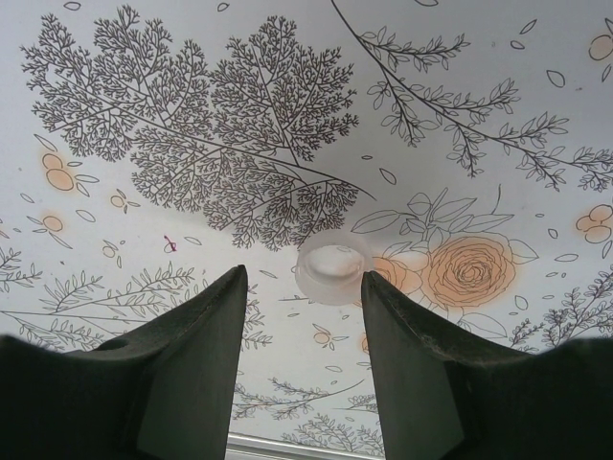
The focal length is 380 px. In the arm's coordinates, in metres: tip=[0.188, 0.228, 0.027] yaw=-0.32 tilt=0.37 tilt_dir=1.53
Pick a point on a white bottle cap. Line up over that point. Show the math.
White bottle cap: pixel (335, 258)
Going straight down, the gripper lands at: (309, 251)
Gap right in the image: about 0.011 m
Gap up in the image: about -0.003 m
Image right, in the arm's axes = (cos(yaw), sin(yaw)) = (cos(-0.32), sin(-0.32)) = (0.949, -0.315)
Image up, in the arm's axes = (-sin(yaw), cos(yaw)) = (0.315, 0.949)
Move = gap right * image right + gap up * image up = 0.011 * (0.949, -0.315) + (-0.003) * (0.315, 0.949) = (0.009, -0.006) m
New position = tip + move = (0.188, 0.228) + (0.009, -0.006) = (0.197, 0.222) m
Length of the move = sqrt(0.009^2 + (-0.006)^2) = 0.011 m
Lined up before moving (within 0.02 m)? 0.011 < 0.02, so yes
